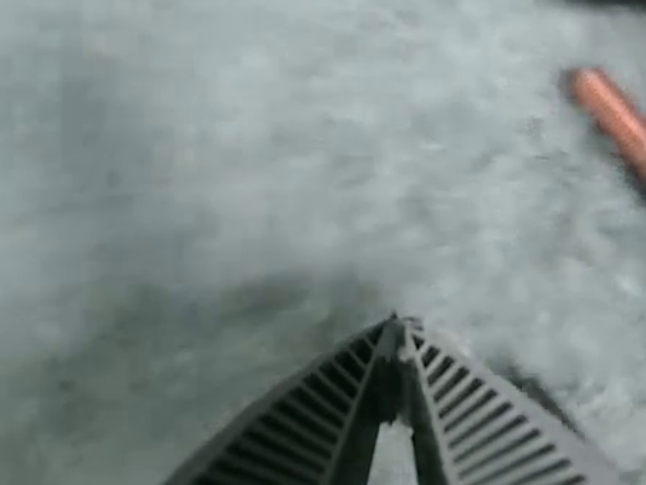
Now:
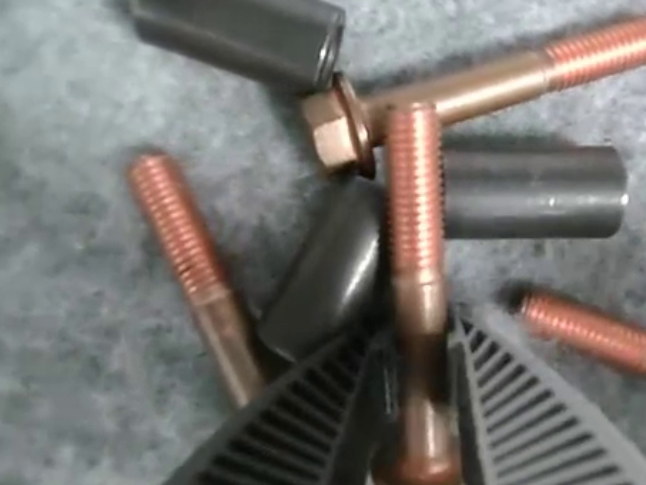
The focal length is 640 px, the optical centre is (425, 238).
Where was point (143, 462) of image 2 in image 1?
[611, 319]
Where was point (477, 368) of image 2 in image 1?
on the gripper
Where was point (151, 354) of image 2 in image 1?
[602, 231]
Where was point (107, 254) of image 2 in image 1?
[553, 159]
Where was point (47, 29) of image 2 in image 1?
[482, 8]
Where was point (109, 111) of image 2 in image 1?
[537, 56]
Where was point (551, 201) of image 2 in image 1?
out of view
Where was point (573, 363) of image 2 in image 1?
out of view
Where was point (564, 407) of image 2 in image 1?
on the gripper
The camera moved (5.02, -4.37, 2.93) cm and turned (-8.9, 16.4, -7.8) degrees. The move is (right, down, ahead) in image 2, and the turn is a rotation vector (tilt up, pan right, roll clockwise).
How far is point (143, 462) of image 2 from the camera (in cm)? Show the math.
Same point in image 1: (611, 319)
Lens distortion: small
With the camera's turn undone = (611, 319) rotated by (8.9, -16.4, 7.8) degrees = (417, 229)
Shift in x = 417 - 143 = 274 px
Pixels from centre = 417 - 425 = -8 px
Depth = (focal length · move right - pixels from centre · move ahead) / shift = (640 · 5.02 - (-8) · 2.93) / 274 = (3212.8 - (-23.44)) / 274 = 3236.24 / 274 = 11.8 cm
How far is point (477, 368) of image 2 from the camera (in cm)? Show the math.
Same point in image 1: it moves with the camera, so can't triangulate
Depth by eye ≈ 10.6 cm
